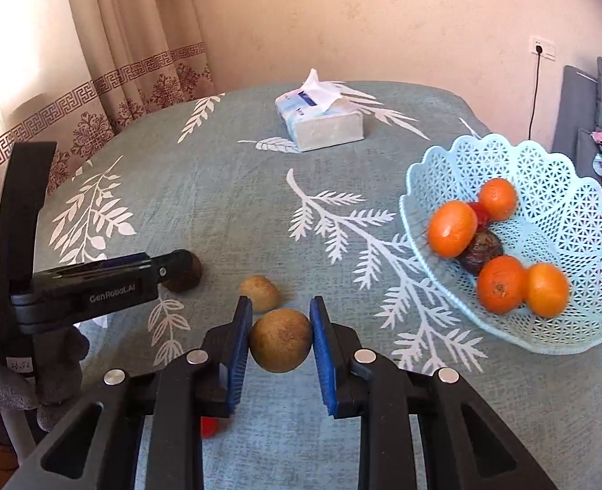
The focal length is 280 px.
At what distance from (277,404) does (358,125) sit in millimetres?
319

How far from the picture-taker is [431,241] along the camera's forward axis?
17.8 centimetres

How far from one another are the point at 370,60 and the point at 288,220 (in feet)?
3.261

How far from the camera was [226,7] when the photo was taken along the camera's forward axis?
770 mm

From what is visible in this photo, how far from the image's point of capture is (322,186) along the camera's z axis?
0.280 m

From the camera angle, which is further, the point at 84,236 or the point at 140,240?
the point at 84,236

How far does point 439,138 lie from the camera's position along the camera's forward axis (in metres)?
0.330

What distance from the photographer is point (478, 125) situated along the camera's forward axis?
35.1 cm

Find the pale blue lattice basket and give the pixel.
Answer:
(569, 211)

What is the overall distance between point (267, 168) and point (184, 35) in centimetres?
98.7

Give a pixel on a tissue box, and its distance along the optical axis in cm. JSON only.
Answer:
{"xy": [320, 121], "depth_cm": 31.3}

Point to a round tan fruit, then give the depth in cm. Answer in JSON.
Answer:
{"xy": [280, 340], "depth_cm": 10.2}

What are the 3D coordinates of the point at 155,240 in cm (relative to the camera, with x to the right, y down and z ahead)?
(-15.1, -0.4, 26.0)

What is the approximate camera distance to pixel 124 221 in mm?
289

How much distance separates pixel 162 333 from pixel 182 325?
18 mm

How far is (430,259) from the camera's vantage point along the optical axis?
0.526 feet

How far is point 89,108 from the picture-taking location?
0.455m

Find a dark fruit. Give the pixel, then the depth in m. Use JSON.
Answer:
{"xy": [481, 251], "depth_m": 0.173}

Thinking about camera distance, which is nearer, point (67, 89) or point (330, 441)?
point (330, 441)

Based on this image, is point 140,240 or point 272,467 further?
point 140,240

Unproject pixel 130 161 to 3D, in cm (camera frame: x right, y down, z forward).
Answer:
(-30.2, -14.9, 40.7)

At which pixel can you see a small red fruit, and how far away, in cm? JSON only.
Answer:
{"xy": [209, 427], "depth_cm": 12.7}
